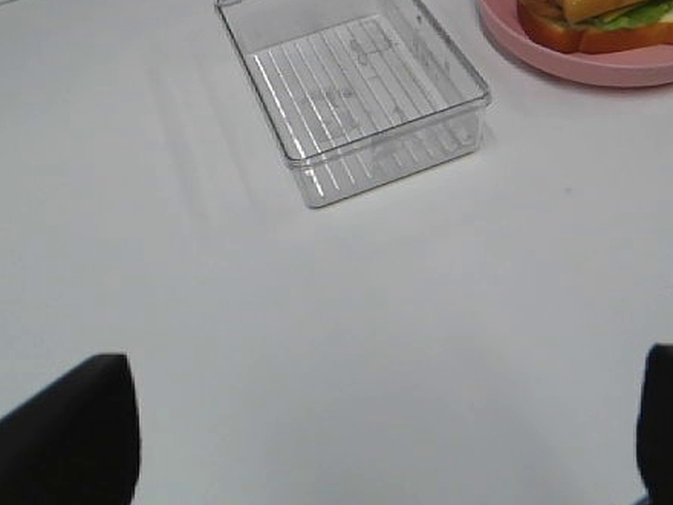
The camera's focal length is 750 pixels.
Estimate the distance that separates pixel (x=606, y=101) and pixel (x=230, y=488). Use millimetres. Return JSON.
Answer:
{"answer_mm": 341}
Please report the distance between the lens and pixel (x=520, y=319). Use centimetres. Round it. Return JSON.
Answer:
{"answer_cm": 41}
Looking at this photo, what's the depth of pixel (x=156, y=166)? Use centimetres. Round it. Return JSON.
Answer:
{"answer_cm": 52}
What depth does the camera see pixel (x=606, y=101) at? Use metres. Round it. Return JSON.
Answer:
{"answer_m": 0.50}
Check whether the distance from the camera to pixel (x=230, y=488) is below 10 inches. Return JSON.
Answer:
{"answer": false}
